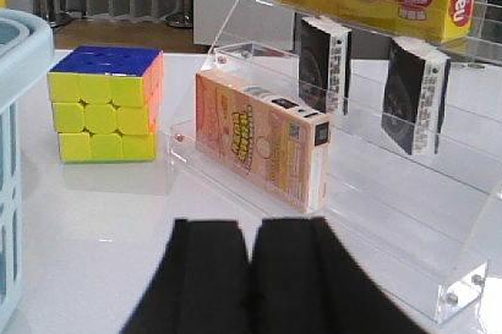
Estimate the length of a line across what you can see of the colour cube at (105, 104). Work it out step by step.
True span ~ 11.7 cm
Opposite edges: (105, 47), (105, 160)
Apparent span = 160 - 47 = 113 px
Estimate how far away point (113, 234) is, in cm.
47.2
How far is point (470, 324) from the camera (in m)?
0.39
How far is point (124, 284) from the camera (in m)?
0.42
